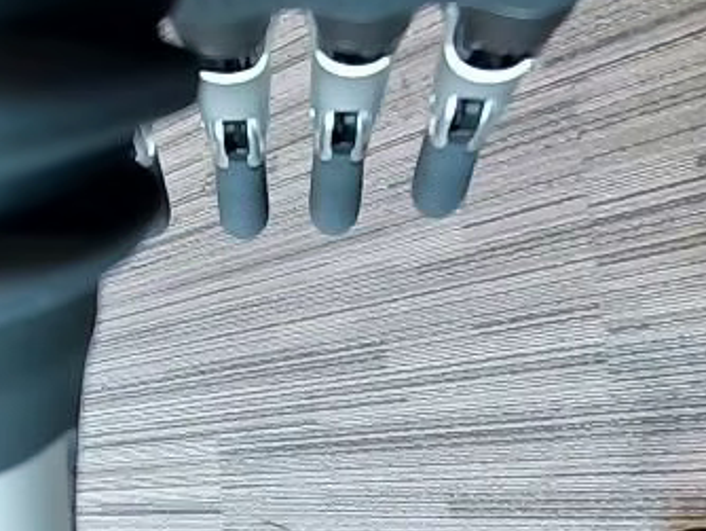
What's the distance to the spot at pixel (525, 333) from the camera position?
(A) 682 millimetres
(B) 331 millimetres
(A)
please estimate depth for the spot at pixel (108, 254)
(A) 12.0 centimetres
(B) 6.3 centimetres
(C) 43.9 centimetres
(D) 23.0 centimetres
(B)
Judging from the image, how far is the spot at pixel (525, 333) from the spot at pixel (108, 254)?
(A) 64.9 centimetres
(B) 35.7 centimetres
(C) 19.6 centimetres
(A)
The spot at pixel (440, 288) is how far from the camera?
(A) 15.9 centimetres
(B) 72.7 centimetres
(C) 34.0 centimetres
(B)
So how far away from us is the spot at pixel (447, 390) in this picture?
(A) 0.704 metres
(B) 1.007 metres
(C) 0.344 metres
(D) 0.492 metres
(A)
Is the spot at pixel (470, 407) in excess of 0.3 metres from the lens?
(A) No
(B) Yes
(B)
